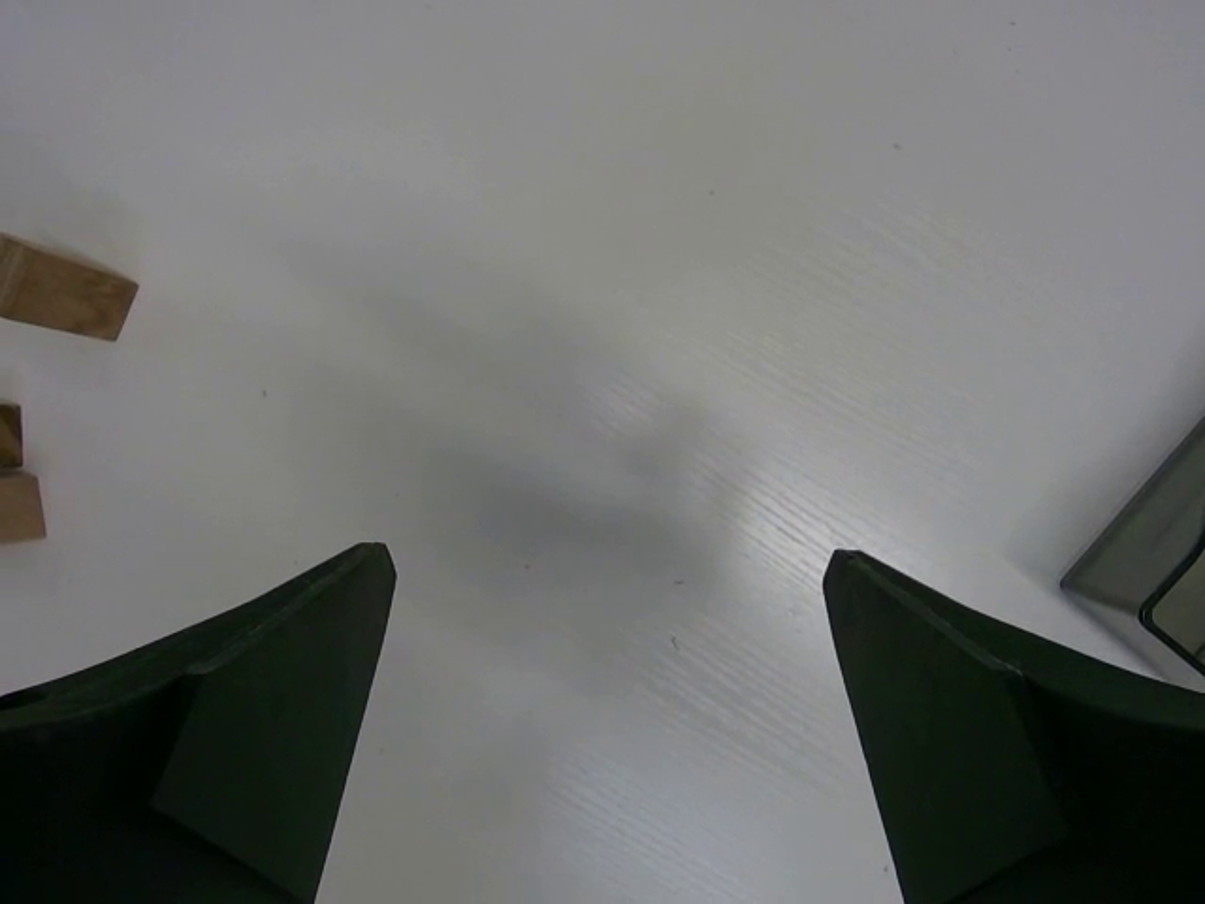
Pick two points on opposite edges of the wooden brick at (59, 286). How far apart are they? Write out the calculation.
Actual size ≈ 2.9 cm
Opposite edges: (45, 326), (69, 260)
Size in pixels = √((69 − 45)² + (326 − 260)²) = 70 px
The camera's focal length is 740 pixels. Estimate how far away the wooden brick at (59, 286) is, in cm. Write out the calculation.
Depth = focal length × actual size ÷ size in pixels = 740 × 2.9 ÷ 70 = 30.7 cm
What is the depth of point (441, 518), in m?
0.337
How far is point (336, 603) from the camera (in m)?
0.120
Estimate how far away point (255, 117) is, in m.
0.340
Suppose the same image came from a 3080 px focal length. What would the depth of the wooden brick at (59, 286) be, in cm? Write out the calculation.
Depth = focal length × actual size ÷ size in pixels = 3080 × 2.9 ÷ 70 = 127.6 cm
